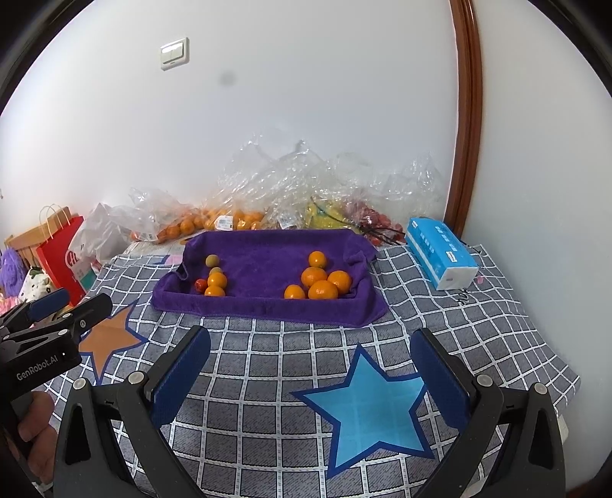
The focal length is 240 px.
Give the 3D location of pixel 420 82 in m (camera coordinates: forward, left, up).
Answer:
(0.437, -0.289, 0.468)

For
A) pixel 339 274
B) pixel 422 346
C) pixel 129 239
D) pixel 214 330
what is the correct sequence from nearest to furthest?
1. pixel 422 346
2. pixel 214 330
3. pixel 339 274
4. pixel 129 239

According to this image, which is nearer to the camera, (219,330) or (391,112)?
(219,330)

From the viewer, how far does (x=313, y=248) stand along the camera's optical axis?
1.592 feet

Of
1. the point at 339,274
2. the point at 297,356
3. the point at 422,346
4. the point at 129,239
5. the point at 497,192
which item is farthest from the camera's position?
the point at 129,239

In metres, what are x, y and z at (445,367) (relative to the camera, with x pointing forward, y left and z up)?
(0.073, -0.052, -0.041)

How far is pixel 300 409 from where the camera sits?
0.729 feet

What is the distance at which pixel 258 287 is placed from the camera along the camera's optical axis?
1.293 ft

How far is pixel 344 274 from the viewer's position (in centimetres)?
37.2

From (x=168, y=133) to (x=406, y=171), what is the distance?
0.67 metres

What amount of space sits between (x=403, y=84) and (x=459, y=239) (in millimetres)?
487

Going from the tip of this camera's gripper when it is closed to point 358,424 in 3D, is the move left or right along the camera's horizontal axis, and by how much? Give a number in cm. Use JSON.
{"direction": "right", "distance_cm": 5.0}

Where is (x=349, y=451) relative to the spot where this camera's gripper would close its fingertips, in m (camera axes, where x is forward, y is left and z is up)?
(0.053, -0.040, -0.161)

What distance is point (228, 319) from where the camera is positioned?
33.8 centimetres

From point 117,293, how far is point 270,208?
41.0 centimetres

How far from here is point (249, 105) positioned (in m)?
0.48

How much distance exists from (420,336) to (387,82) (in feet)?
2.02

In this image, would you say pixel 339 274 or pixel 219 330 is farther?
pixel 339 274

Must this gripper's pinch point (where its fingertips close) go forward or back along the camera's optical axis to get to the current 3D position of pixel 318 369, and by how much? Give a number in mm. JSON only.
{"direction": "forward", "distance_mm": 142}

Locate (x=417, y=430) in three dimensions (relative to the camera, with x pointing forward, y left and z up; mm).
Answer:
(190, -119, -187)

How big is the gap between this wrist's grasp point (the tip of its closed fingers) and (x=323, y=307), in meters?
0.20

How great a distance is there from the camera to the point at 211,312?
0.34 metres

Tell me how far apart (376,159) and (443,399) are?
1.992ft

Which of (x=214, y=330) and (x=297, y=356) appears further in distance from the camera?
(x=214, y=330)

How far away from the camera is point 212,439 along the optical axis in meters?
0.19

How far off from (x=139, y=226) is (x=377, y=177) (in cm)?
61.0

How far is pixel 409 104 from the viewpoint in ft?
1.56
